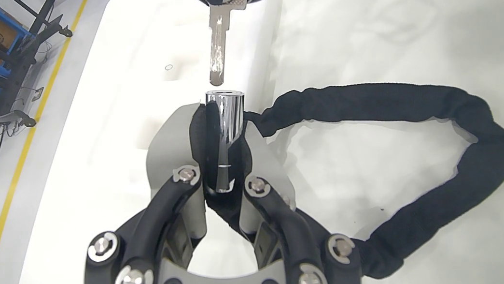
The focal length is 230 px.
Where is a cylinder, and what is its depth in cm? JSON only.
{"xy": [223, 106], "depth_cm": 11.1}
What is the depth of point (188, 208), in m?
0.083
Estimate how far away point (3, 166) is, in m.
1.680
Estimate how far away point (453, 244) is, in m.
0.146
